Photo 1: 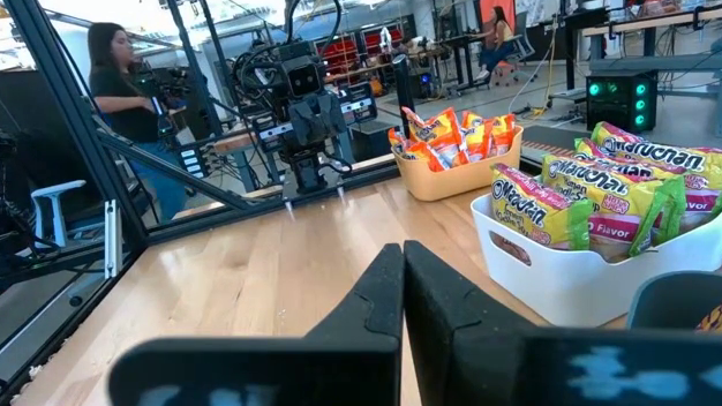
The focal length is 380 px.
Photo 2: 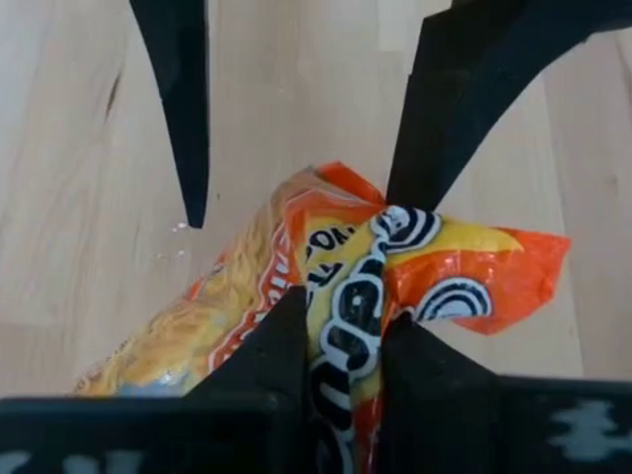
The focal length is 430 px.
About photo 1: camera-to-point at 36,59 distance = 601 mm
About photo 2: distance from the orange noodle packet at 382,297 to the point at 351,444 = 26 mm
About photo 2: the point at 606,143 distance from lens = 245 mm
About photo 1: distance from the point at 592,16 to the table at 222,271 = 4343 mm
